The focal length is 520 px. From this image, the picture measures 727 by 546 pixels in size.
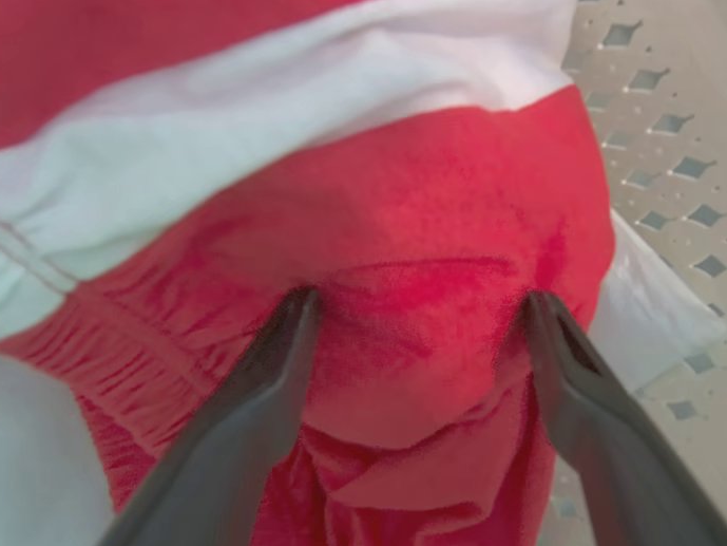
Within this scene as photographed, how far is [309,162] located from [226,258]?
2.6cm

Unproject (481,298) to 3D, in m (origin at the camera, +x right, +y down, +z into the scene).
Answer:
(0.024, 0.005, 0.101)

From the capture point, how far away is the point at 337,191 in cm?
9.4

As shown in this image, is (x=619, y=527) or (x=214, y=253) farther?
(x=214, y=253)

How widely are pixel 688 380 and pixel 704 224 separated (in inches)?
1.70

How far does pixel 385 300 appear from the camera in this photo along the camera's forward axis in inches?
3.84

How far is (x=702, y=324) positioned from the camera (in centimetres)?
13.1

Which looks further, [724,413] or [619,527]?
[724,413]

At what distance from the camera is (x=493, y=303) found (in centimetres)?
10.3

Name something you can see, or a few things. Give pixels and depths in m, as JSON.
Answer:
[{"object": "red clothing", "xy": [419, 221], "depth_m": 0.094}]

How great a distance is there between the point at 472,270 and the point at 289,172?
0.039 meters

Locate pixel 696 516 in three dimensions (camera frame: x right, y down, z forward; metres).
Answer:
(0.040, 0.029, 0.057)

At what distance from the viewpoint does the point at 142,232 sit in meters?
0.097

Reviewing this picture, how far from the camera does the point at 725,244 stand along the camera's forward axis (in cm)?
12.0

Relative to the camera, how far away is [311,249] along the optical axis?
9.9 centimetres

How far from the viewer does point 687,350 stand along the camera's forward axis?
0.135m

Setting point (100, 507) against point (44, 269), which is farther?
point (100, 507)

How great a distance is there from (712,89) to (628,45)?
2.0 centimetres
